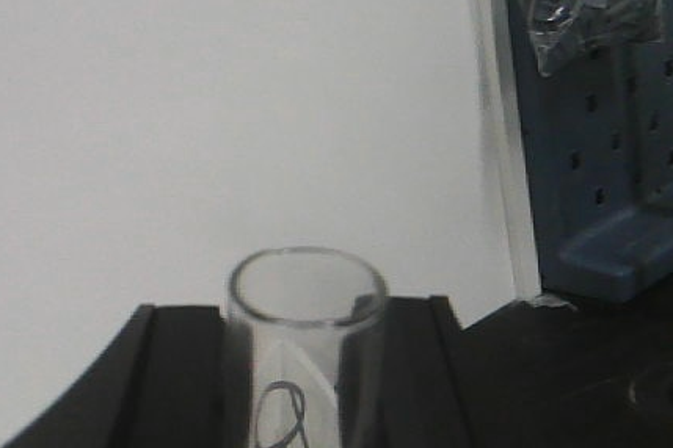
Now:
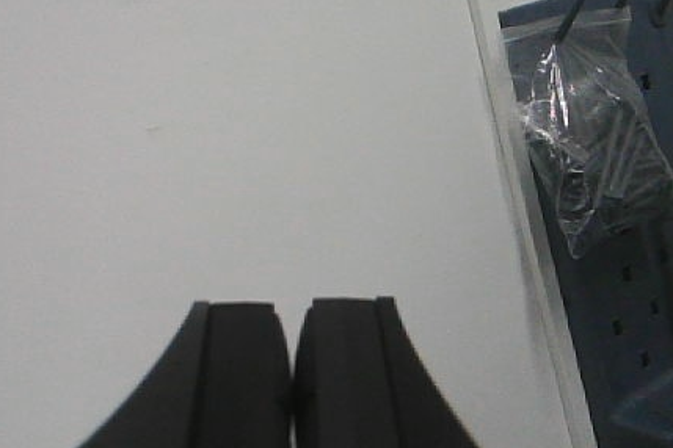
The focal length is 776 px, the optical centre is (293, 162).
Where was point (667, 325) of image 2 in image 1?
[626, 161]
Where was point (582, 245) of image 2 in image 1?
[553, 61]
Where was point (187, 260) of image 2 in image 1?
[88, 49]
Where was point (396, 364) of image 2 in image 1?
on the gripper
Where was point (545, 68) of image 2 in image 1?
out of view
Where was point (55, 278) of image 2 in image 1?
out of view
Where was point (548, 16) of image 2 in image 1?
out of view
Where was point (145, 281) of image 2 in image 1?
[33, 69]
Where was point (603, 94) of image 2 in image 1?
out of view
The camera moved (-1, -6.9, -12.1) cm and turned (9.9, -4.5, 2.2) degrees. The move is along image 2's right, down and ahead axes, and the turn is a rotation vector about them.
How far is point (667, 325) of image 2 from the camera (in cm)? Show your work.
Match in image 1: (626, 161)
Lens distortion: small
With the camera's turn undone = (626, 161) rotated by (-9.9, 4.5, -2.2) degrees = (709, 284)
Parallax in x = 709 − 667 = 42 px
Pixels from centre = 709 − 293 = 416 px
Depth = (focal length × move right − pixels from centre × move ahead) / parallax = (776 × (-1) − 416 × (-12.1)) / 42 = (-776 − (-5033.6)) / 42 = 4257.6 / 42 = 101.4 cm
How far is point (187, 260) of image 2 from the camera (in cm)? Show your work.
Match in image 1: (88, 49)
Lens distortion: small
With the camera's turn undone = (88, 49) rotated by (-9.9, 4.5, -2.2) degrees = (152, 191)
Parallax in y = 191 − 260 = -69 px
Pixels from centre = 191 − 162 = 29 px
Depth = (focal length × move down − pixels from centre × move ahead) / parallax = (776 × (-6.9) − 29 × (-12.1)) / (-69) = (-5354.4 − (-350.9)) / (-69) = -5003.5 / (-69) = 72.5 cm
